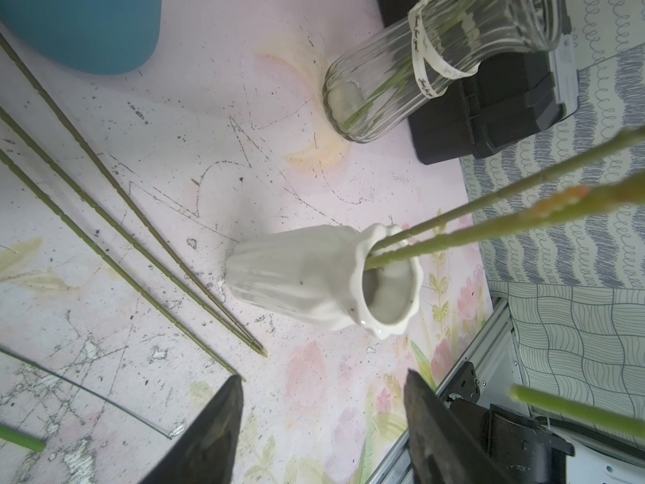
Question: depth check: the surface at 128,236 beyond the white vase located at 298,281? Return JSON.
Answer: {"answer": true}

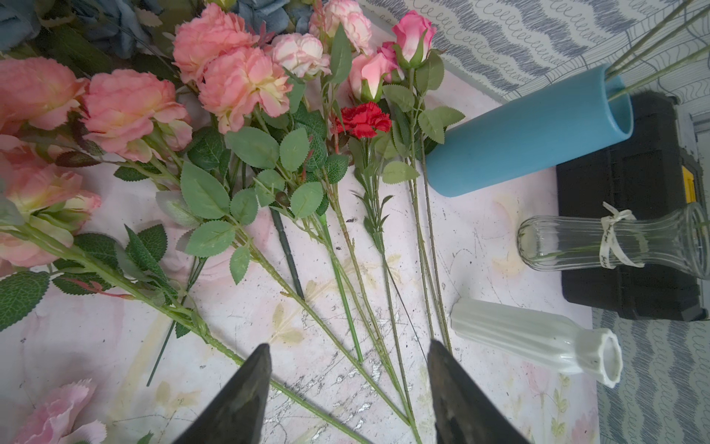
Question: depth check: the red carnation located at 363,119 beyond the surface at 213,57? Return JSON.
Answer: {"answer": true}

